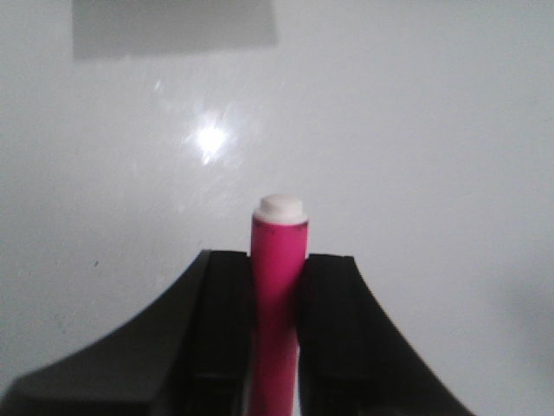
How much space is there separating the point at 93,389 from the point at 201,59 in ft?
0.96

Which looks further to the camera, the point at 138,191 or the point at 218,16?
the point at 218,16

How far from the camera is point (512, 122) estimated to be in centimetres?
31.7

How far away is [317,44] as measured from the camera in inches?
13.11

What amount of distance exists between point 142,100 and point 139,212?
0.09 metres

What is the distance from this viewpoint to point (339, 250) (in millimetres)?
275

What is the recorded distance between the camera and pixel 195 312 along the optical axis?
88mm

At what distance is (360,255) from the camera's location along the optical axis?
10.79 inches

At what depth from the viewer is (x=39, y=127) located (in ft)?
0.97

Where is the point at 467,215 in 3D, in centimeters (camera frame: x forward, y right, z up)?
(28.8, 12.8, -1.8)

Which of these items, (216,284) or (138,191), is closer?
(216,284)

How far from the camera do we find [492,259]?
0.910 feet

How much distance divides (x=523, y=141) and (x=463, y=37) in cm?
9.7

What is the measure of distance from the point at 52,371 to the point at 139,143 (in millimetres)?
243

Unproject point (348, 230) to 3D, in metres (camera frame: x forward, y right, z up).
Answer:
(0.280, 0.047, -0.027)

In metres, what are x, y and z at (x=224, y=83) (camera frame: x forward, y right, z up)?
(0.316, -0.039, 0.078)

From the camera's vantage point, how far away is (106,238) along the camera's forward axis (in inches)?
10.61

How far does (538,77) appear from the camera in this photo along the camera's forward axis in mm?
333

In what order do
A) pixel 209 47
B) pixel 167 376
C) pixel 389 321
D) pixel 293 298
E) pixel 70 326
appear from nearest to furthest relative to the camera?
pixel 167 376, pixel 389 321, pixel 293 298, pixel 70 326, pixel 209 47

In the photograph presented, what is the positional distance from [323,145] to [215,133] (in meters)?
0.08

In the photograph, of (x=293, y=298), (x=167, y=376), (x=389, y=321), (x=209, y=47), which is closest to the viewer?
(x=167, y=376)

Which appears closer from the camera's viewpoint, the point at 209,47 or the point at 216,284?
the point at 216,284

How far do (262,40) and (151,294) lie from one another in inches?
8.04
